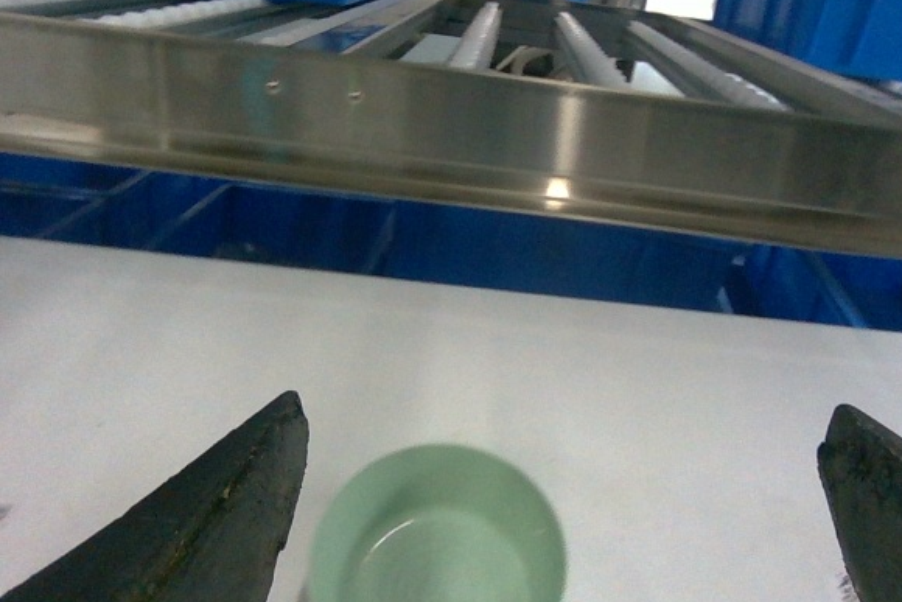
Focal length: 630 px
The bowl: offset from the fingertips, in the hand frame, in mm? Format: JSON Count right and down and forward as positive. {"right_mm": -53, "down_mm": 226, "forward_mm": 142}
